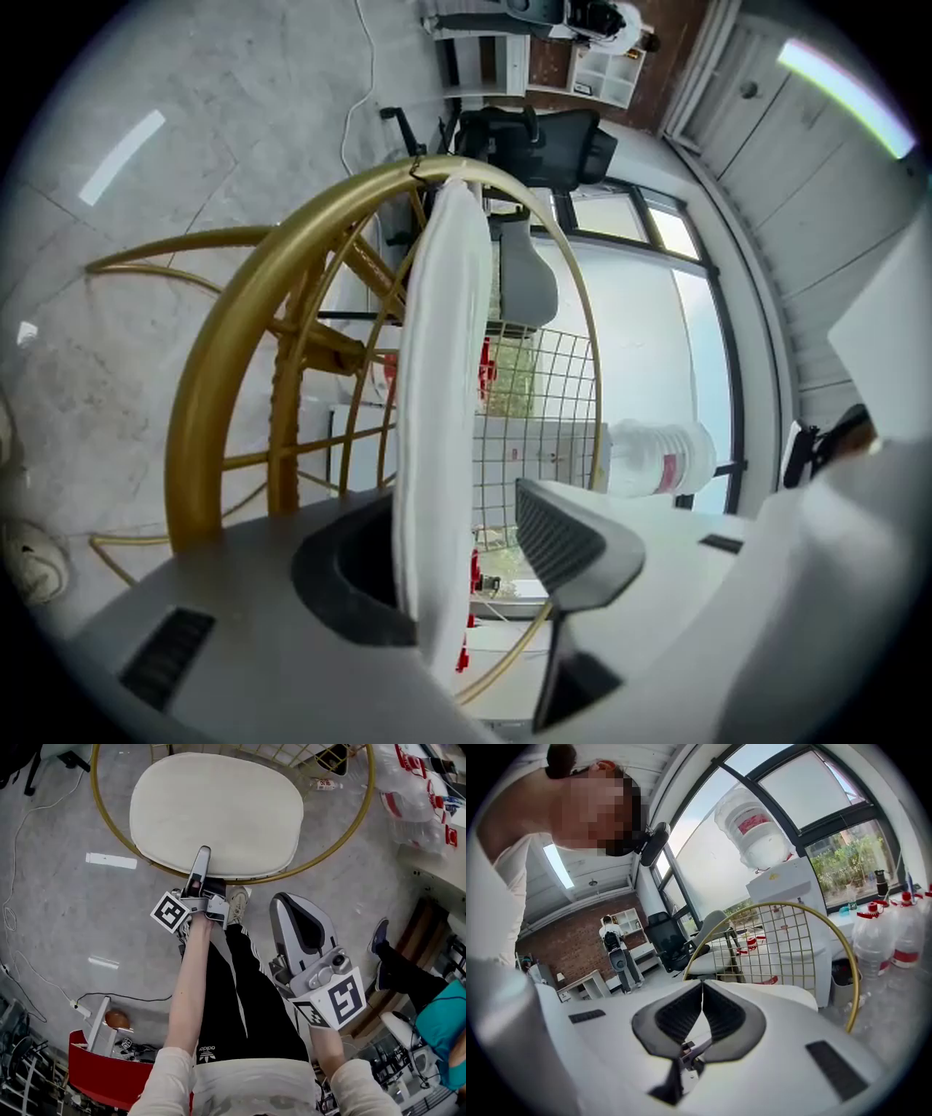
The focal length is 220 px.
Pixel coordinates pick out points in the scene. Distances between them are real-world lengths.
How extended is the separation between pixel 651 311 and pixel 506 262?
4.178 feet

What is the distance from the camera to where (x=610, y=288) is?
137.4 cm

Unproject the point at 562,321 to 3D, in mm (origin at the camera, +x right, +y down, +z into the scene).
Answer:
(635, -327, 1356)

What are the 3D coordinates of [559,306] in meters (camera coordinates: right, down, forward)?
(0.642, -0.434, 1.381)

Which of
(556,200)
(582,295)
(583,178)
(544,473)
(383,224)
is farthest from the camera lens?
(556,200)

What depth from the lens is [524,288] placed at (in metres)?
0.863

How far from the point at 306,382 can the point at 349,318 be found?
21.3 centimetres

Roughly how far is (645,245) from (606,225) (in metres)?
0.420

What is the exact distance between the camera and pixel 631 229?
1.526 meters

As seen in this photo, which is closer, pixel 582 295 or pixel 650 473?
pixel 582 295

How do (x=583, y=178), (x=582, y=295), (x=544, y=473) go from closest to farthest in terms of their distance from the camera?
(x=582, y=295) < (x=544, y=473) < (x=583, y=178)

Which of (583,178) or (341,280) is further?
(583,178)

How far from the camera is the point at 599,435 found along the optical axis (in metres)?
0.401

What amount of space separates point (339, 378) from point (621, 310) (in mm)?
1709

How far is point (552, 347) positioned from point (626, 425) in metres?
0.777

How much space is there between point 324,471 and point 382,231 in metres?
0.957

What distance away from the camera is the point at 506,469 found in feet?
1.598

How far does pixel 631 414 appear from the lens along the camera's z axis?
1158 mm

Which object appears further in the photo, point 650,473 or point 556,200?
point 556,200

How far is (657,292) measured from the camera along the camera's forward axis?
1.326 meters

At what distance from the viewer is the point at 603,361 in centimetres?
126.1

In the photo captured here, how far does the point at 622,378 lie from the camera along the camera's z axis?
1220 mm

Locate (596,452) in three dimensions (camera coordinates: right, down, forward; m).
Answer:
(0.268, 0.170, 0.393)
